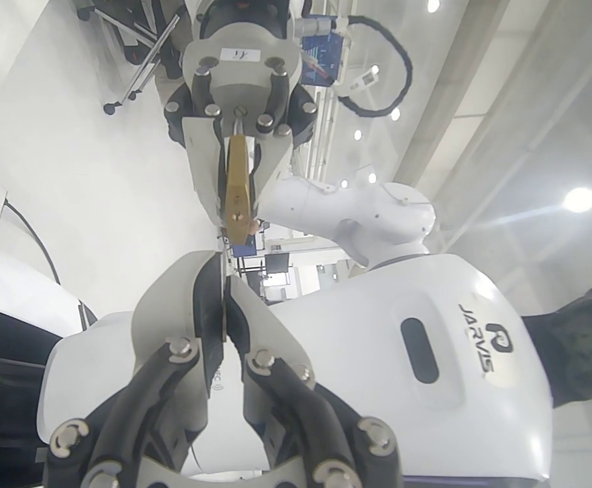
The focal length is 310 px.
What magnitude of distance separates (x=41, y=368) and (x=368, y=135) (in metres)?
6.018

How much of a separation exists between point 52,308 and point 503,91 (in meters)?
5.755

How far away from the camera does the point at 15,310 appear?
19.57 inches

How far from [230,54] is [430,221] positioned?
1.419 ft

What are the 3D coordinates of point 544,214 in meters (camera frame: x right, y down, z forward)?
(2.994, -0.346, 4.278)

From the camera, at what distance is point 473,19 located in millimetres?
4534

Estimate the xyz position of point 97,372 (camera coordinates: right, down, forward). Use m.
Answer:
(-0.242, 0.157, 0.328)

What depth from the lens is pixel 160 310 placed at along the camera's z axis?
0.307 feet

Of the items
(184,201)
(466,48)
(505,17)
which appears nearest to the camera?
(184,201)

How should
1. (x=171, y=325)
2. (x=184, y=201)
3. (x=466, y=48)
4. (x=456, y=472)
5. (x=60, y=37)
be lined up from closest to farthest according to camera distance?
(x=171, y=325) → (x=456, y=472) → (x=60, y=37) → (x=184, y=201) → (x=466, y=48)

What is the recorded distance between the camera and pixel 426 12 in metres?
4.818

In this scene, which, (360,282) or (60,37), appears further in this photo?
(60,37)

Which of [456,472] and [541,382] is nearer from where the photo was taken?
[456,472]

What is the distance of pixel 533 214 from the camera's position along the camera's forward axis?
4.421 m

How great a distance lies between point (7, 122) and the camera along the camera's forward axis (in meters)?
0.938

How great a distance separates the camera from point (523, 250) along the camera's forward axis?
177.73 inches

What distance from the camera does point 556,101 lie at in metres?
4.107

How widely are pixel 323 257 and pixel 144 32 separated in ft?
15.939

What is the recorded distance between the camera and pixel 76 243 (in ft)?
4.200

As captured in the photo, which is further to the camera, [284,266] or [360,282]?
[284,266]

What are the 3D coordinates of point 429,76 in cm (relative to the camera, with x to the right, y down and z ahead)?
(201.0, -253.4, 534.3)

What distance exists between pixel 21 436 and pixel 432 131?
6060 mm

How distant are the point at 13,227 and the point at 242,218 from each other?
1.196m
